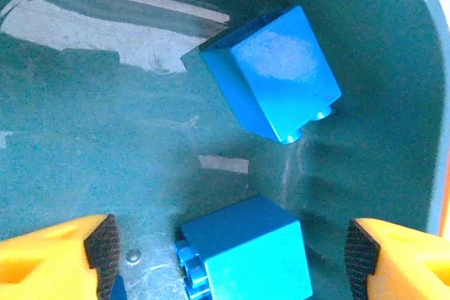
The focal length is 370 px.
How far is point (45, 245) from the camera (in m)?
0.073
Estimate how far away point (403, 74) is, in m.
0.127
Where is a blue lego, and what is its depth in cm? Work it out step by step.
Pixel: (240, 252)
Edge pixels: (186, 276), (304, 247)
Size in the image = sqrt((304 - 186)^2 + (276 - 247)^2) = 122 px
True size ≈ 4.4 cm
Depth = focal length * true size / size in the image = 370 * 4.4 / 122 = 13.3 cm
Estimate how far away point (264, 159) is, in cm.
16.4
